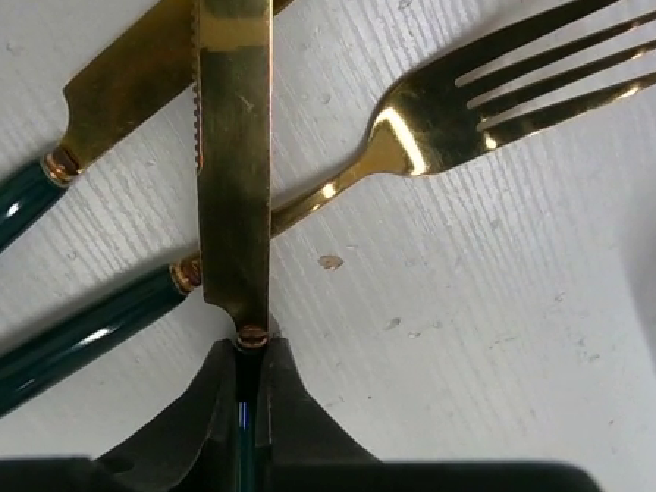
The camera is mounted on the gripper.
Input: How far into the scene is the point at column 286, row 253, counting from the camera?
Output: 14.0 centimetres
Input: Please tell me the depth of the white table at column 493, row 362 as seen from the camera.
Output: 15.8 centimetres
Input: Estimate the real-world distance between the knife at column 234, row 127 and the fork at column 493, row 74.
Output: 5.5 centimetres
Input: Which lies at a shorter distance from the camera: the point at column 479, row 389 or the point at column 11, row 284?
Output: The point at column 11, row 284
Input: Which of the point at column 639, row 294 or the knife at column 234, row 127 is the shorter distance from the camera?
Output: The knife at column 234, row 127
